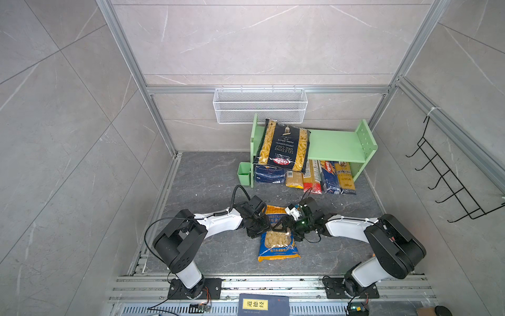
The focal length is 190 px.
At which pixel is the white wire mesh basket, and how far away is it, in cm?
(235, 109), 89.7 cm
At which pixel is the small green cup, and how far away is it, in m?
(243, 170), 1.089 m
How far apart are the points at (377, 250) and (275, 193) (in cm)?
59.2
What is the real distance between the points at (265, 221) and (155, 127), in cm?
80.1
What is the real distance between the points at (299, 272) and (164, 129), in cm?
101.4
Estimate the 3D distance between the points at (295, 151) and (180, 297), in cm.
72.1
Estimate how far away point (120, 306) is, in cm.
72.0
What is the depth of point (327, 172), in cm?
91.1
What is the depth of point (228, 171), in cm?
113.2
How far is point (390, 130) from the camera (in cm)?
98.3
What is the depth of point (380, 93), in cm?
95.9
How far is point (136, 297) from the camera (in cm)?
73.7
